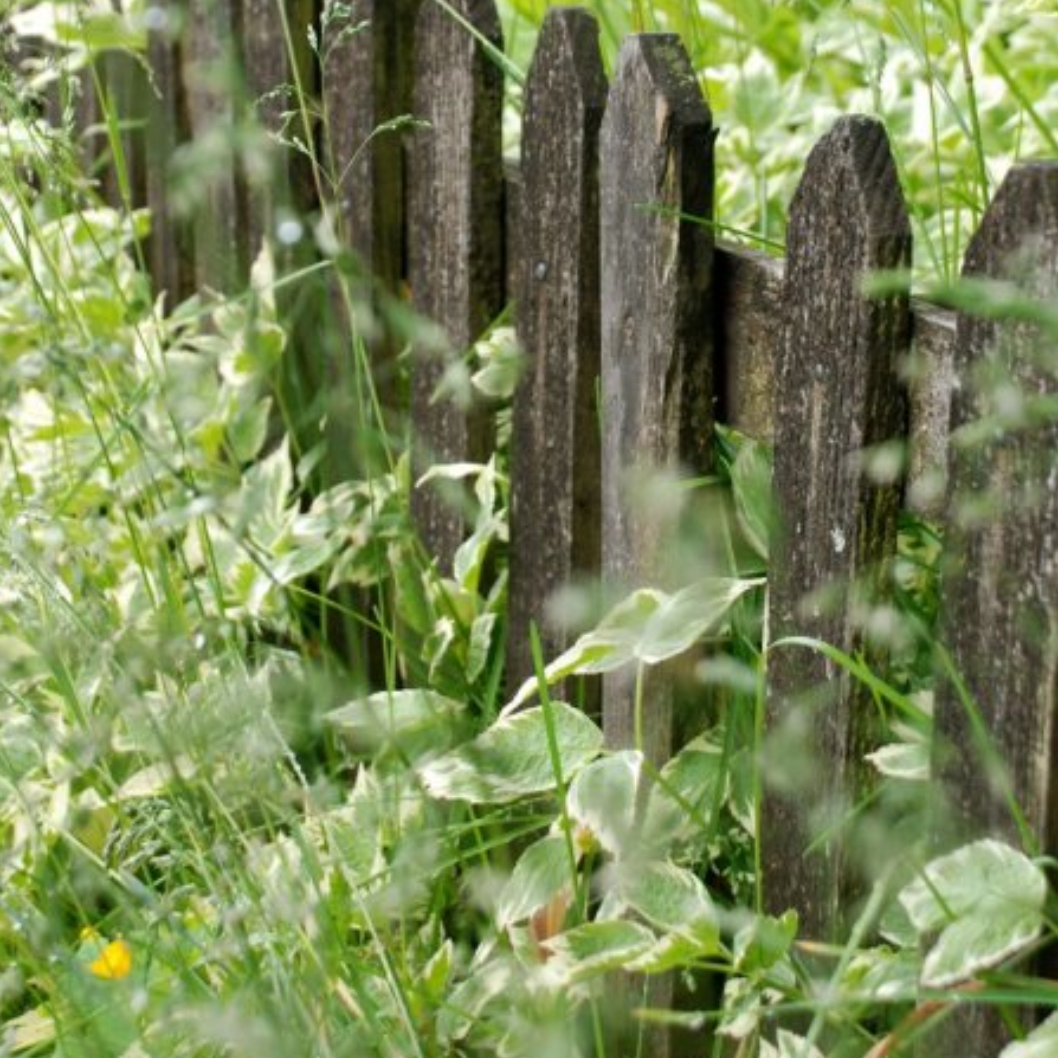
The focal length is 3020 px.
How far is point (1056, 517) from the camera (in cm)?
171.4
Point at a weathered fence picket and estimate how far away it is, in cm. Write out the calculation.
Location: (834, 495)
Endpoints: (805, 921), (855, 119)
Span in the image = √((855 - 805)² + (921 - 119)²) = 804 px
True span ≈ 51.0 cm
Distance = focal length · true span / span in the image = 3020 · 51.0 / 804 = 191.6 cm
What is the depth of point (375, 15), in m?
2.62
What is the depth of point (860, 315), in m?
1.87
